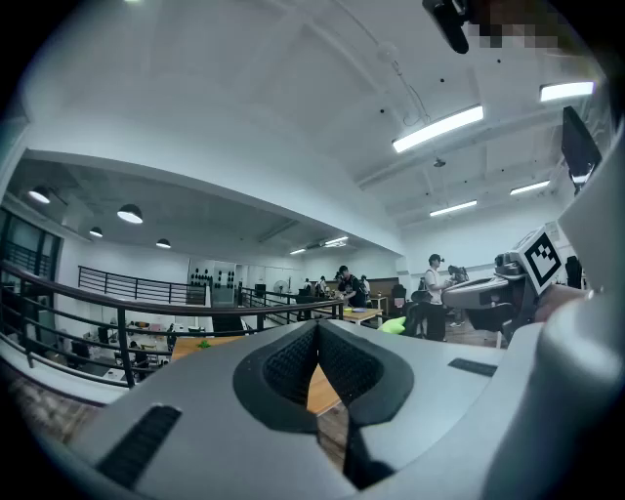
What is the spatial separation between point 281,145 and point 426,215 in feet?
15.274

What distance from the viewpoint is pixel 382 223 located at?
12.074 ft

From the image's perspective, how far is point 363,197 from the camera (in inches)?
127.79

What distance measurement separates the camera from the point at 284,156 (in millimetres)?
1876

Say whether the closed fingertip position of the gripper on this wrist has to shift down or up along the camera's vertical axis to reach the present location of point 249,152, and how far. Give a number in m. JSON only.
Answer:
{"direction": "up", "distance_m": 1.208}

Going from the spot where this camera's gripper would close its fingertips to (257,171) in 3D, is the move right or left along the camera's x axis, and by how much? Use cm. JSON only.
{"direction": "left", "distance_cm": 66.5}

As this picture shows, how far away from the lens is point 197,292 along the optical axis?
5.230 metres

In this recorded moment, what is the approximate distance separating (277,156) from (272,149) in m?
0.121

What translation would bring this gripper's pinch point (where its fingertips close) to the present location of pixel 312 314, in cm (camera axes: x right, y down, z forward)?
(-3.8, 133.7, 280.9)

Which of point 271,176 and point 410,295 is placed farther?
point 410,295

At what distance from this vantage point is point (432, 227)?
4092 mm

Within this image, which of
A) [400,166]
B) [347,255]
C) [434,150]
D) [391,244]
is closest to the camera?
[434,150]

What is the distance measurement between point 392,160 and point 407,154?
0.351 metres

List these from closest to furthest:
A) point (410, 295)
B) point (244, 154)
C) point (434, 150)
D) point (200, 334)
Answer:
point (200, 334)
point (244, 154)
point (434, 150)
point (410, 295)

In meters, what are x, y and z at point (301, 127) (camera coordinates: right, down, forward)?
(-0.199, -1.983, 2.008)

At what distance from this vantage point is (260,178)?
156.3 cm

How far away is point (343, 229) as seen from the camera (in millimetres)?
2436

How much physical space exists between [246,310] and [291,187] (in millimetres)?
1550

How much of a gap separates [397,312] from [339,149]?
520.1 centimetres

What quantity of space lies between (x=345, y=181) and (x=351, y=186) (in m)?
0.200

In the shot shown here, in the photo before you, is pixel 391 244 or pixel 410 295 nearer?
pixel 391 244

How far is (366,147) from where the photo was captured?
2341mm

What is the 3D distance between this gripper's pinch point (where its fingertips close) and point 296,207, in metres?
1.848

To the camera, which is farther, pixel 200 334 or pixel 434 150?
pixel 434 150

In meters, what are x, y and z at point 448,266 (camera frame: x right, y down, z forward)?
(4.209, 0.551, 3.623)

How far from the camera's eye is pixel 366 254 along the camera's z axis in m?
5.800

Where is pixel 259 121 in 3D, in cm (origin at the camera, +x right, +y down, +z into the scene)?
(-77.2, -181.3, 164.4)
